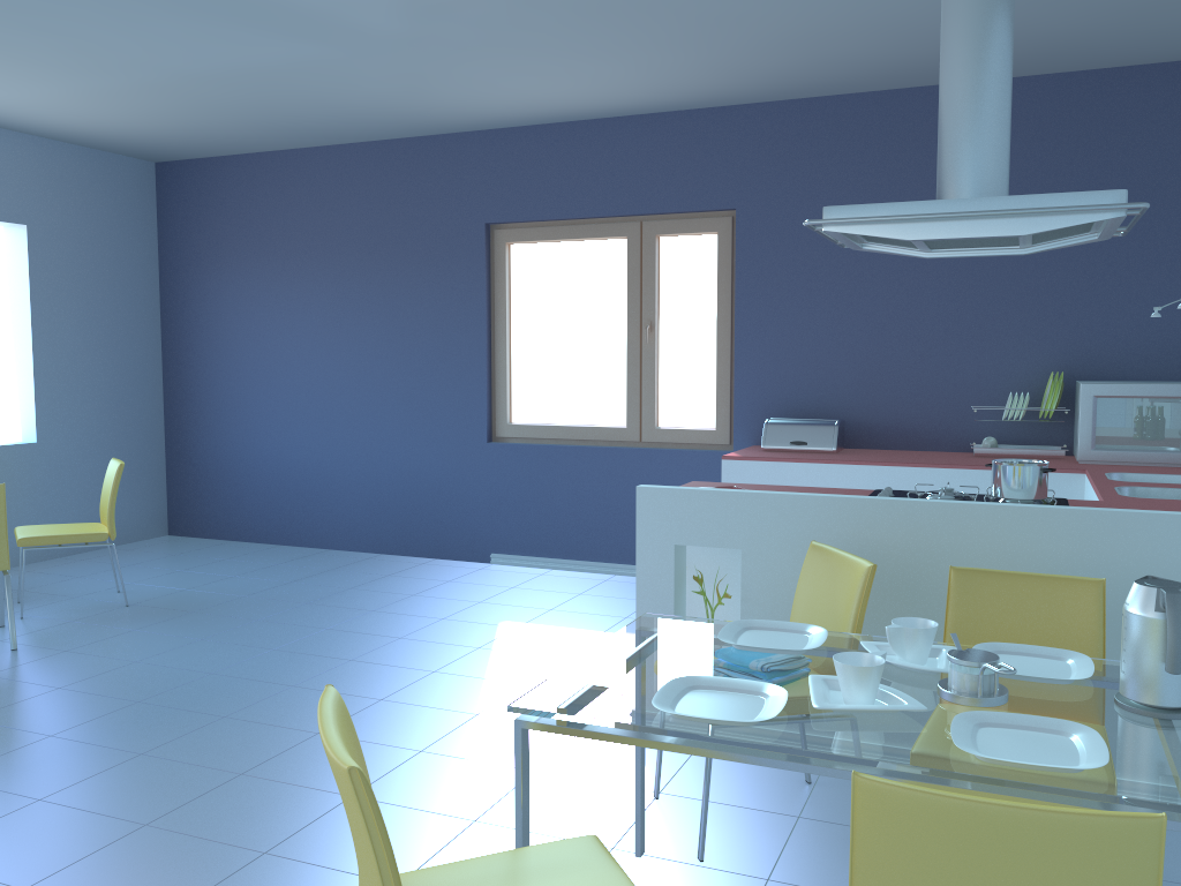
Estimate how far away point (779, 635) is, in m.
2.211
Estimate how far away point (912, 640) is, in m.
2.030
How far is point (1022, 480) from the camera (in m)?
2.968
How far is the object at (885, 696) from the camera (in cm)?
184.0
